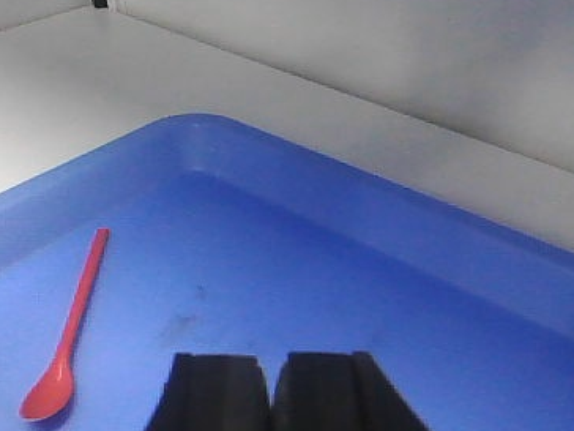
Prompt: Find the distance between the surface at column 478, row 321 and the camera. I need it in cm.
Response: 37.1

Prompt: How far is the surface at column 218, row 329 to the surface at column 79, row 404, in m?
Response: 0.071

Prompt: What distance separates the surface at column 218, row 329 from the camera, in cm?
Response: 36.1

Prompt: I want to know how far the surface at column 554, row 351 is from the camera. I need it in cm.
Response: 35.5

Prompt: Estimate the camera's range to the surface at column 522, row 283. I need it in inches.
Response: 14.7

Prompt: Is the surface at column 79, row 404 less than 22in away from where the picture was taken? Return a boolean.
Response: true

